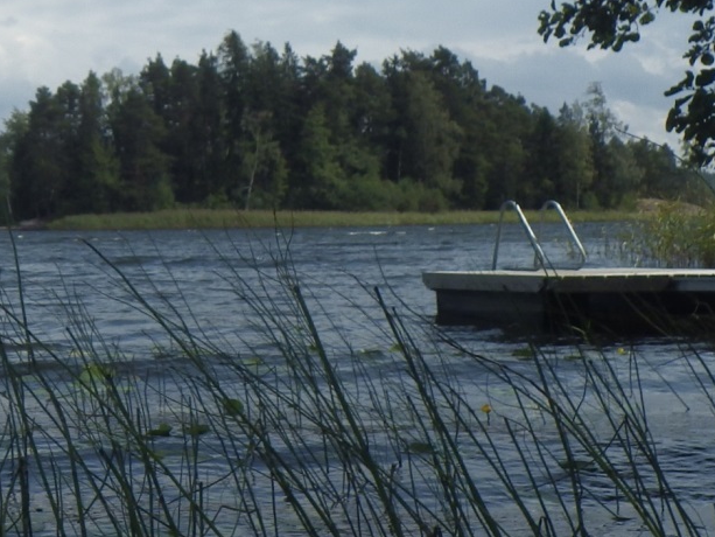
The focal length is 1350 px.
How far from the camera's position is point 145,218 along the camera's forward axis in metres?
40.6

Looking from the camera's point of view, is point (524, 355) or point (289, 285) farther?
point (524, 355)

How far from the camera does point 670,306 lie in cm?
1193

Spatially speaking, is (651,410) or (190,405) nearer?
(190,405)

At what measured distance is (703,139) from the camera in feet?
15.9

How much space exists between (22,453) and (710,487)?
2.94 m

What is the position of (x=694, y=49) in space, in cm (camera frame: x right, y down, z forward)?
(132, -87, 549)

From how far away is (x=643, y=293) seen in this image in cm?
1121

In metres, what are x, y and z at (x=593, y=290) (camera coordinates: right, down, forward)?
(1.90, 0.17, 11.28)

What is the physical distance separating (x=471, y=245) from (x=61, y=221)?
26.2m

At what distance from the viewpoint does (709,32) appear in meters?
5.61

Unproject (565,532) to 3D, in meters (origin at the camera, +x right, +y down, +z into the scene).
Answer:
(0.67, 0.86, 4.50)

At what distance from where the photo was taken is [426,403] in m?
2.80

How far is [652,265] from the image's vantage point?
1844cm

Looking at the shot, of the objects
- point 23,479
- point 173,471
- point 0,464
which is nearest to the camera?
point 23,479

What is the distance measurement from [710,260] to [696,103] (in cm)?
1253

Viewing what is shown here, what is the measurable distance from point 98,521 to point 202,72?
62588mm

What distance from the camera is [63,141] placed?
39168 mm

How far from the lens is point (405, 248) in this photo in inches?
1253

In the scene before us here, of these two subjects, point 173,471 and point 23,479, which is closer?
point 23,479

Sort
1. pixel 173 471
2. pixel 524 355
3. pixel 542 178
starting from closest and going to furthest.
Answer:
pixel 173 471 < pixel 524 355 < pixel 542 178

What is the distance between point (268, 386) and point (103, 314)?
9629mm

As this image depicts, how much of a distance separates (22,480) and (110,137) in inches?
1775
